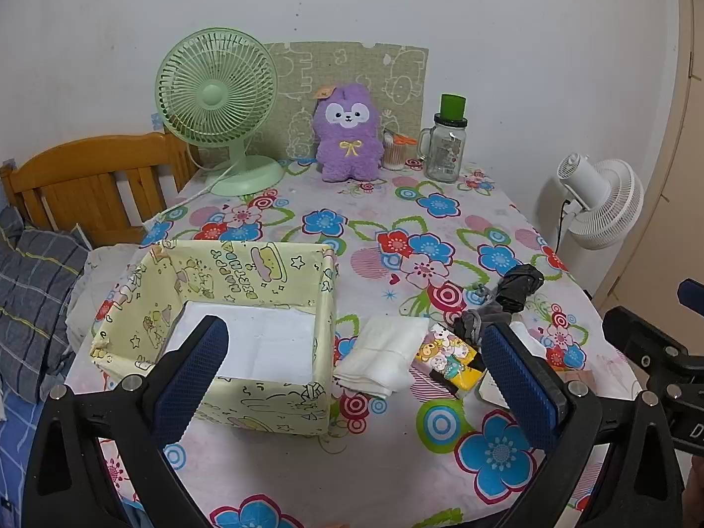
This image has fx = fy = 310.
[request] At which pixel can you see a purple plush toy, and how far away, in inches?
[reply] (347, 132), 23.3 inches
[request] Where in the image can you see a floral tablecloth?
[reply] (399, 242)
[request] Does this frame include the folded white cloth? Return a boolean.
[reply] True
